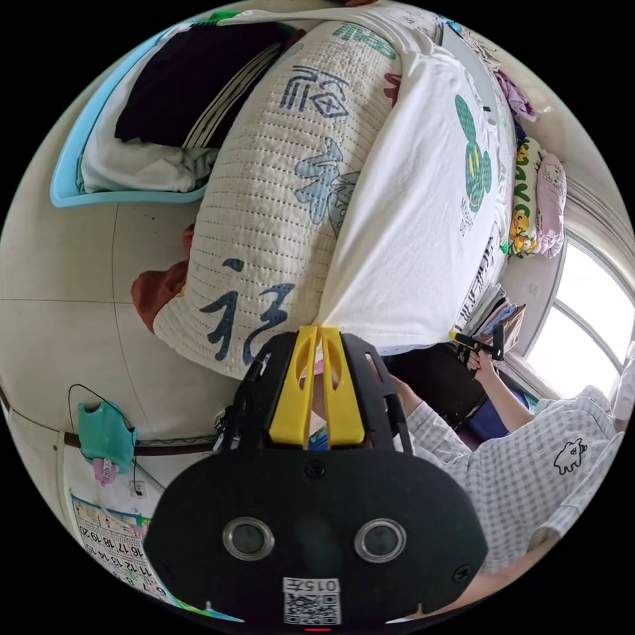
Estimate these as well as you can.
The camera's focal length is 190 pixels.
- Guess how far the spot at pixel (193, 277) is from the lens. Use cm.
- 13.7 cm
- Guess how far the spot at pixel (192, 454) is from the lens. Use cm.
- 70.6 cm
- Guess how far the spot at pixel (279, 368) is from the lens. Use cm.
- 8.7 cm
